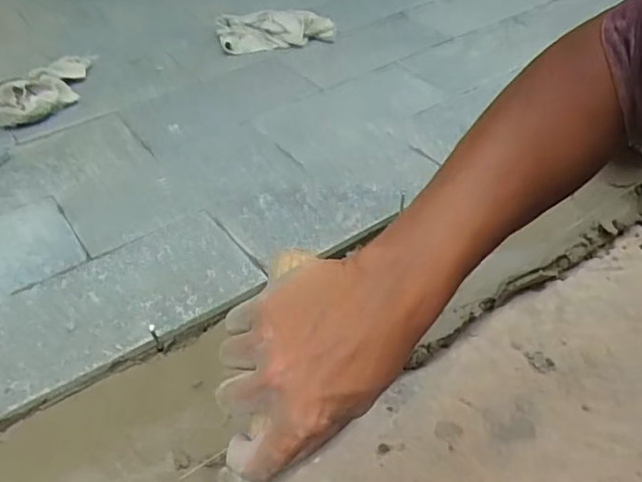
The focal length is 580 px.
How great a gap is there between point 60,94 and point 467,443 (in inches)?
30.87

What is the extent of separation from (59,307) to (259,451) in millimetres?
398

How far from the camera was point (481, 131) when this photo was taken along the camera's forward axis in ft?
1.18

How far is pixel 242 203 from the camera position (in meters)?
0.73

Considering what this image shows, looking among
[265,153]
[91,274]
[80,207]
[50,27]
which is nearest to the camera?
[91,274]

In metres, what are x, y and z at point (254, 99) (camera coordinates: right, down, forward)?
(-0.102, -0.217, 0.882)

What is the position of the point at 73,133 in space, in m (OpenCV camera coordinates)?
(-0.368, -0.159, 0.853)

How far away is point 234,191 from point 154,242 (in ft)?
0.42

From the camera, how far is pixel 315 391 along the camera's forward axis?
30.4 centimetres

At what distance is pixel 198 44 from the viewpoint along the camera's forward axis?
3.448 feet

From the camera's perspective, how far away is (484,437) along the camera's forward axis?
0.56 metres

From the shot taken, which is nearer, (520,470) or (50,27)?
(520,470)

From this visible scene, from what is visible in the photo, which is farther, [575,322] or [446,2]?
[446,2]

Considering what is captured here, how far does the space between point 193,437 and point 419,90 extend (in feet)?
2.03

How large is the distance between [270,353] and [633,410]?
17.76 inches

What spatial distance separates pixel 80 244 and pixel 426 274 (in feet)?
1.63

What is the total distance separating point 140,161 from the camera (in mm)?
806

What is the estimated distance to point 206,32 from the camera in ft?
3.50

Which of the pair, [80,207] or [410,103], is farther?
[410,103]

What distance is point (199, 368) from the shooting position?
0.58 m

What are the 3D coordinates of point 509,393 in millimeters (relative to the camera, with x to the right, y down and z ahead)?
(193, 156, 593)

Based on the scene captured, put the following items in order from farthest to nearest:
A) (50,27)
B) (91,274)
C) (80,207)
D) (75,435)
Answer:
1. (50,27)
2. (80,207)
3. (91,274)
4. (75,435)

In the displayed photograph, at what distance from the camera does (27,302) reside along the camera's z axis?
2.049 ft
